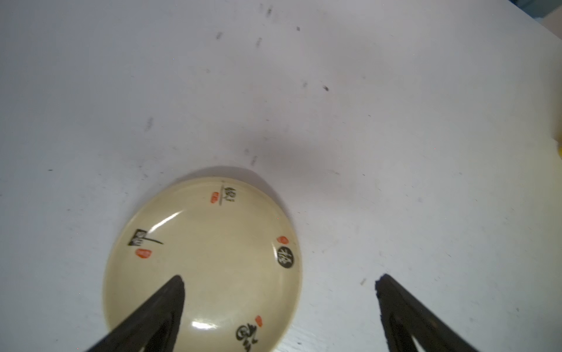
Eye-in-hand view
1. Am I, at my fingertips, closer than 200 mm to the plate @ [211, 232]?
yes
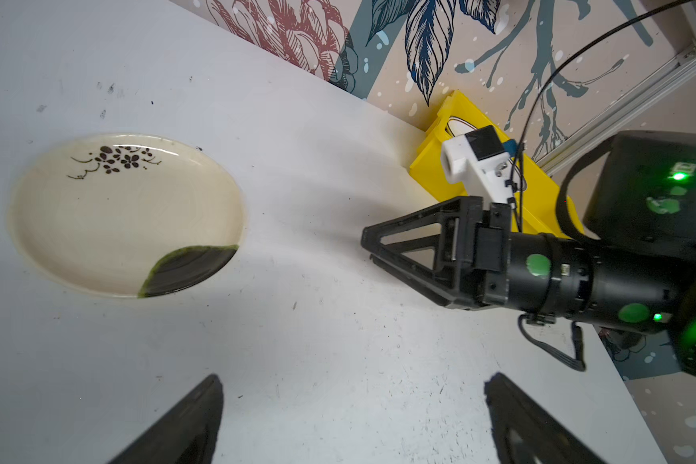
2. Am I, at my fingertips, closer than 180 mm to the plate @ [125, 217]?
no
